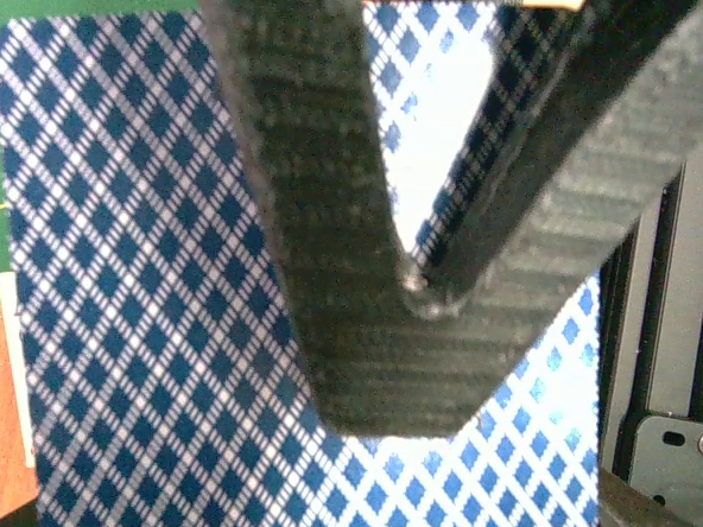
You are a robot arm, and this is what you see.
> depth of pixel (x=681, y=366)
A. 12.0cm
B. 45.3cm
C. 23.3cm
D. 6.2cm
C
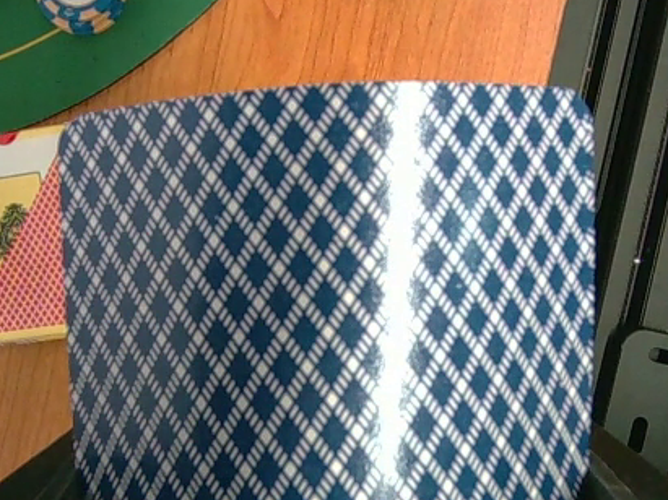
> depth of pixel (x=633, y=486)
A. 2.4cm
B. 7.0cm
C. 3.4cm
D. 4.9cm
B
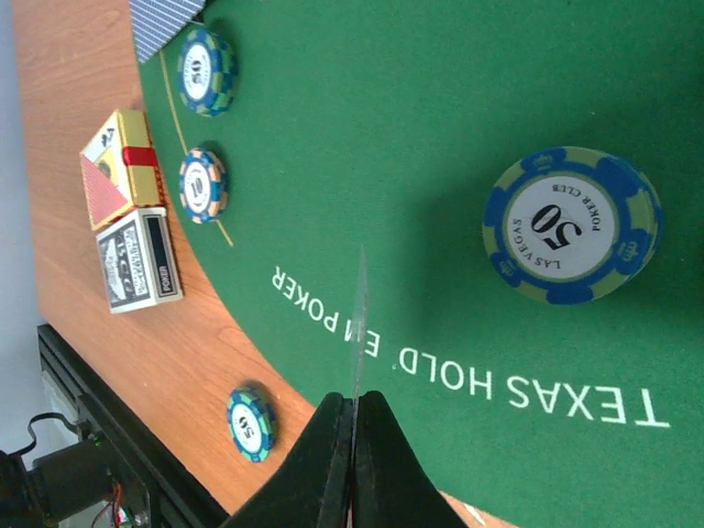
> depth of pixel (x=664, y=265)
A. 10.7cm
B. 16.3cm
A
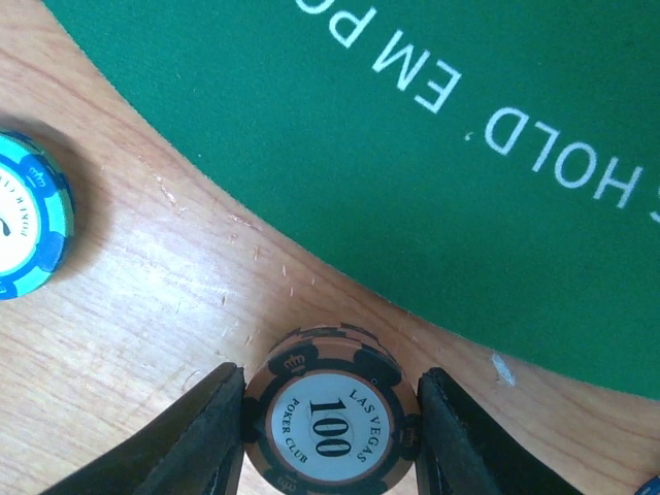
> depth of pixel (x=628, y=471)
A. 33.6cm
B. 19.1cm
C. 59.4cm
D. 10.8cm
D
